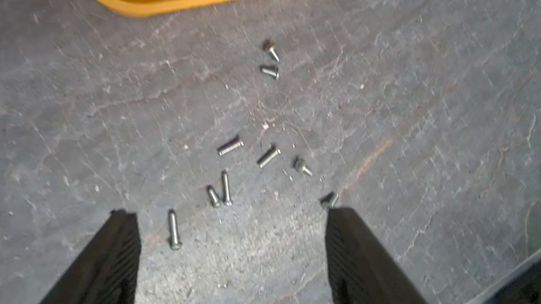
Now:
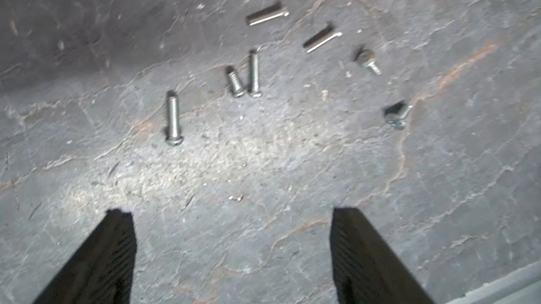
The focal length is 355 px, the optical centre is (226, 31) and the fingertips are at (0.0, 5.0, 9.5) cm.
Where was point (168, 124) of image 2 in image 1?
[170, 234]
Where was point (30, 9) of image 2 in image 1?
[77, 167]
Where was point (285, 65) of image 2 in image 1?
[246, 178]
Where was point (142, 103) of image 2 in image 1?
[151, 222]
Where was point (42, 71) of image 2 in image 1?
[84, 209]
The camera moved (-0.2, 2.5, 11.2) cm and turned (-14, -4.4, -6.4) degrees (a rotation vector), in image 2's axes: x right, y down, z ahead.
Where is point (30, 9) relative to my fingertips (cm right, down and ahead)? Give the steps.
Match in image 1: (77, 167)
Lens distortion: small
Without the rotation = (77, 167) rotated by (14, 4.4, 6.4) degrees = (107, 58)
Shift in x = 107 - 30 = 77 px
Pixels from centre = 107 - 226 = -119 px
Depth = (focal length · move right - pixels from centre · move ahead) / shift = (355 · (-0.2) - (-119) · 11.2) / 77 = (-71 - (-1332.8)) / 77 = 1261.8 / 77 = 16.4 cm
Right of the camera = (x - centre x) · depth / focal length = (30 - 226) · 16.4 / 355 = -9.1 cm
Down from the camera = (y - centre y) · depth / focal length = (9 - 31) · 16.4 / 355 = -1.0 cm
From the fingertips = (right, down, depth) - fingertips = (-9.1, -1.0, 16.4) - (0.0, 5.0, 9.5) = (-9.1, -6.0, 6.9) cm
If I closed now, would that point be between the fingertips? no
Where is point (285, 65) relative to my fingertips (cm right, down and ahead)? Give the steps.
Match in image 1: (246, 178)
Lens distortion: small, but non-square pixels can throw off triangulation
Depth by eye ≈ 20.1 cm
Right of the camera = (x - centre x) · depth / focal length = (285 - 226) · 20.1 / 355 = 3.3 cm
Down from the camera = (y - centre y) · depth / focal length = (65 - 31) · 20.1 / 355 = 1.9 cm
From the fingertips = (right, down, depth) - fingertips = (3.3, 1.9, 20.1) - (0.0, 5.0, 9.5) = (3.3, -3.1, 10.6) cm
If I closed now, would that point be between the fingertips? no
